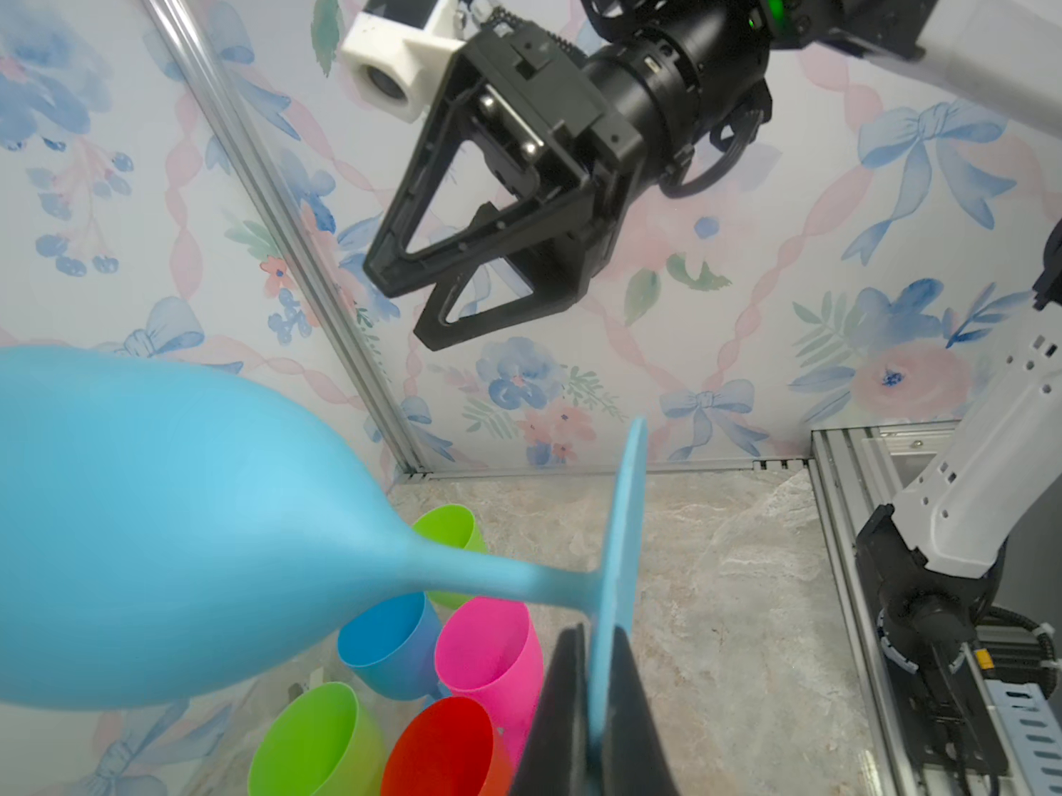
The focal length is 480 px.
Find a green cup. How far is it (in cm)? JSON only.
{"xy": [322, 752], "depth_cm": 40.9}
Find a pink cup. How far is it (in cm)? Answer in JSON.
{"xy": [488, 655], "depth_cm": 45.7}
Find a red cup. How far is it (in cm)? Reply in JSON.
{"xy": [446, 758], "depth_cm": 37.9}
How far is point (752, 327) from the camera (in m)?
0.665
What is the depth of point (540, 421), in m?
0.844
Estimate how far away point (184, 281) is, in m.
0.603
